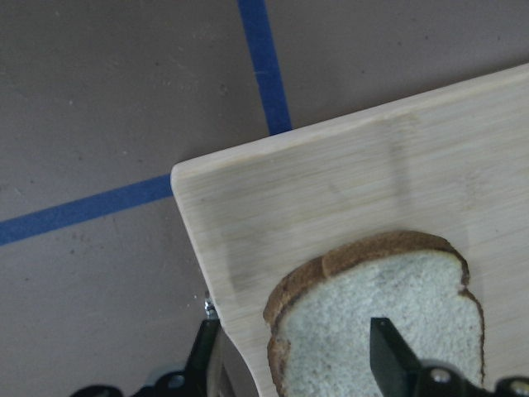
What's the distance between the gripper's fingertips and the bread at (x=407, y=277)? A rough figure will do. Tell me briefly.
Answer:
The bread at (x=407, y=277) sits 5 cm from the gripper's fingertips.
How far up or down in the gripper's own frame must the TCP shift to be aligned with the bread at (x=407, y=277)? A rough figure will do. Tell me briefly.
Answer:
It's 2 cm up.
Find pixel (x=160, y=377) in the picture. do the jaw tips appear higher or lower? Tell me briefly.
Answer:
In the picture, the jaw tips appear higher than pixel (x=160, y=377).
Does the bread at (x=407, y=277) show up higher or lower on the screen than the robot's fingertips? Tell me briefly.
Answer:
The bread at (x=407, y=277) is higher in the 2D image.
